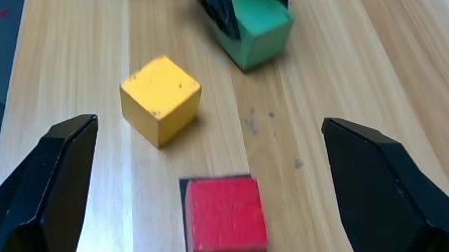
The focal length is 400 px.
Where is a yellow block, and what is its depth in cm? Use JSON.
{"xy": [158, 96], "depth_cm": 25.8}
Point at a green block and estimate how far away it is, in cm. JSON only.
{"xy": [264, 17], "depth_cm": 29.7}
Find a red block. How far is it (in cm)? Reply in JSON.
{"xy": [224, 214], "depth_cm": 21.5}
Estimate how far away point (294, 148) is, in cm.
28.3
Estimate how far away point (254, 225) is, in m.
0.212
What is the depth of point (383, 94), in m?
0.312
